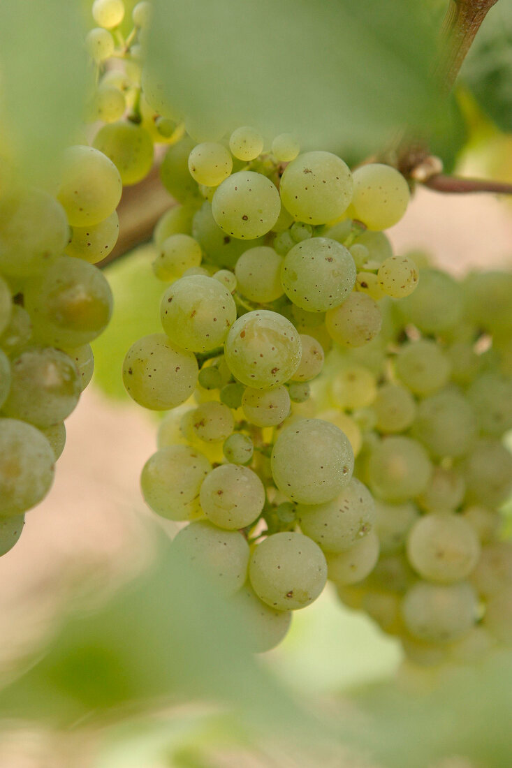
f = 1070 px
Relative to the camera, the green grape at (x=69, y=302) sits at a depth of 16 cm.
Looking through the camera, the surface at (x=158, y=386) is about 19 cm away.
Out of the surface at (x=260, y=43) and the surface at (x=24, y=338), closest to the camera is the surface at (x=260, y=43).
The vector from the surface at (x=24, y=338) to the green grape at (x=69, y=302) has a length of 1 cm.
